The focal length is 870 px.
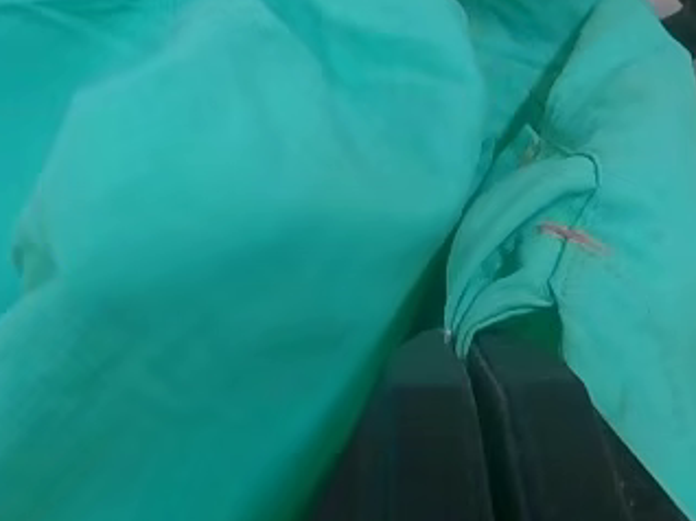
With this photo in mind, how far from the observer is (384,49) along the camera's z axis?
0.522 feet

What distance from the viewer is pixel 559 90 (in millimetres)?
176

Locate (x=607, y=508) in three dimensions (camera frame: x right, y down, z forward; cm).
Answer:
(2.0, 1.9, 6.4)

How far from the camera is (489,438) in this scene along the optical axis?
0.072 m

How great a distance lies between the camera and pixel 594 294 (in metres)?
0.113

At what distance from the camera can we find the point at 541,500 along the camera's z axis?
0.210 ft

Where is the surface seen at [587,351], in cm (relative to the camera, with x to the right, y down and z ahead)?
(3.0, 1.1, 10.7)

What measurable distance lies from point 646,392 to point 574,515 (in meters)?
0.054

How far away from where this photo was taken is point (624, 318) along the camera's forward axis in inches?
4.48

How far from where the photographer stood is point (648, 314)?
0.117m

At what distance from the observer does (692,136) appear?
0.524 feet

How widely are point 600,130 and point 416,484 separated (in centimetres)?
10.3

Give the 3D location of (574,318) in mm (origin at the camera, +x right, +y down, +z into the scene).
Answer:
(29, 7, 108)

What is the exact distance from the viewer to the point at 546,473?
0.217 ft
